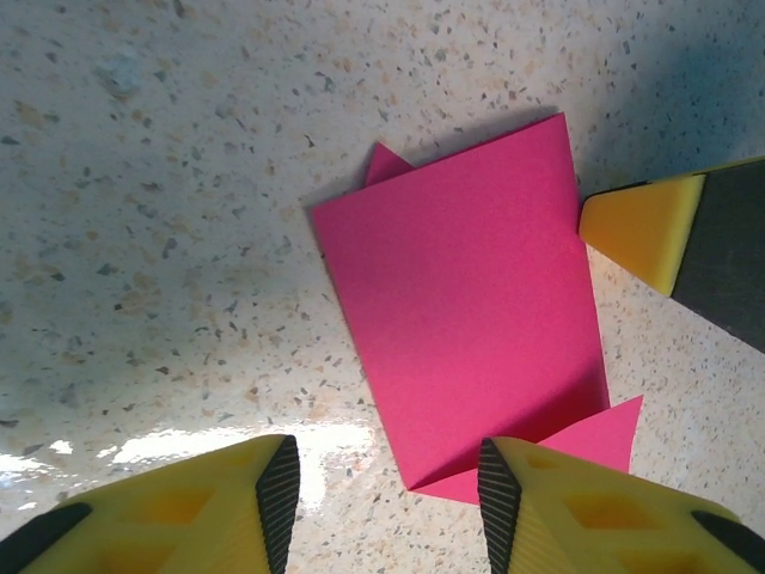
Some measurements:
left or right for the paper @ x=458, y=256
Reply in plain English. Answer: Relative to my fingers, the paper @ x=458, y=256 is on my right.
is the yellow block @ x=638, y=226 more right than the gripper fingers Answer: yes
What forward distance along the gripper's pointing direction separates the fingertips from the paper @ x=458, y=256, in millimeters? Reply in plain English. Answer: Counting only the direction the gripper points, the paper @ x=458, y=256 is ahead of the jaw tips by 66 mm.
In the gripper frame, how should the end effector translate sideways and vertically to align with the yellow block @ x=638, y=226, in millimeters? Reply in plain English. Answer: To center the yellow block @ x=638, y=226 on the tool axis, the gripper moves 76 mm to the right and 25 mm up.
